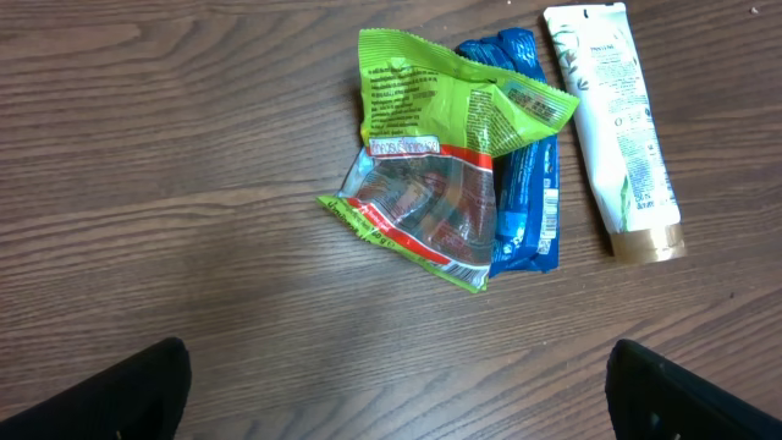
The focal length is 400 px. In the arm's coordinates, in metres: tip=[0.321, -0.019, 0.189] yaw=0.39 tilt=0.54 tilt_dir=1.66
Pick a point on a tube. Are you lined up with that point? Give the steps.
Tube: at (588, 26)
Spot straight below the gripper: (343, 281)
Error right in the image ≈ 0.190 m
Error up in the image ≈ 0.205 m
Image right, in the arm's axes = (cos(yaw), sin(yaw)) = (cos(0.39), sin(0.39)) = (0.925, 0.380)
Image up, in the arm's axes = (-sin(yaw), cos(yaw)) = (-0.380, 0.925)
Move = error right × image right + error up × image up = 0.190 × (0.925, 0.380) + 0.205 × (-0.380, 0.925) = (0.098, 0.262) m
New position = tip + move = (0.321, -0.019) + (0.098, 0.262) = (0.419, 0.243) m
Distance to move = √(0.098² + 0.262²) = 0.280 m
Lined up (within 0.02 m)? 0.280 ≥ 0.02, so no
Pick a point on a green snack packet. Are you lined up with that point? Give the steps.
Green snack packet: at (455, 110)
Spot straight below the gripper: (343, 281)
Error right in the image ≈ 0.064 m
Error up in the image ≈ 0.111 m
Image right, in the arm's axes = (cos(yaw), sin(yaw)) = (cos(0.39), sin(0.39)) = (0.925, 0.380)
Image up, in the arm's axes = (-sin(yaw), cos(yaw)) = (-0.380, 0.925)
Move = error right × image right + error up × image up = 0.064 × (0.925, 0.380) + 0.111 × (-0.380, 0.925) = (0.017, 0.127) m
New position = tip + move = (0.321, -0.019) + (0.017, 0.127) = (0.338, 0.108) m
Distance to move = √(0.017² + 0.127²) = 0.128 m
Lined up (within 0.02 m)? 0.128 ≥ 0.02, so no
